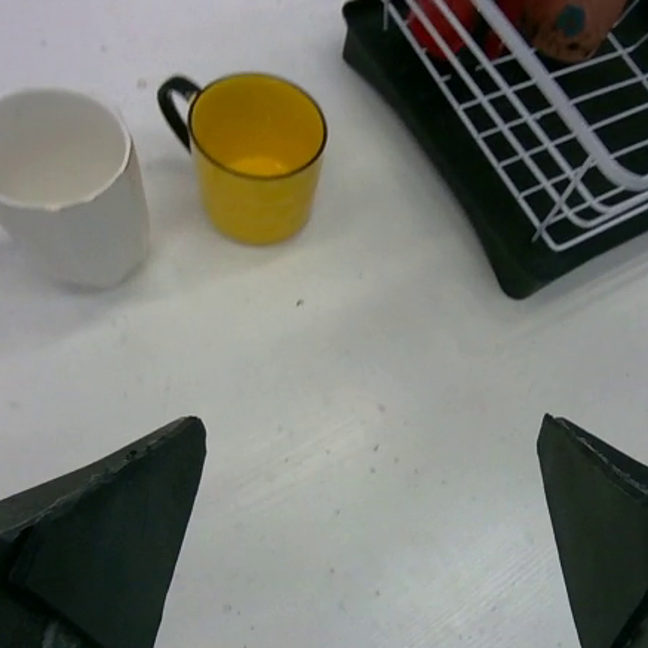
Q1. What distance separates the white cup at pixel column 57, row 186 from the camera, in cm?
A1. 34.4

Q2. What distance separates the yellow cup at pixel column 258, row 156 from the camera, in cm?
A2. 43.9

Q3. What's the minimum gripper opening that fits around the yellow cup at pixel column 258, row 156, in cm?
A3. 8.0

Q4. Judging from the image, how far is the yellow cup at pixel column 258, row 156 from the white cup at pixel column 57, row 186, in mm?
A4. 146

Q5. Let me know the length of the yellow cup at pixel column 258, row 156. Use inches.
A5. 4.5

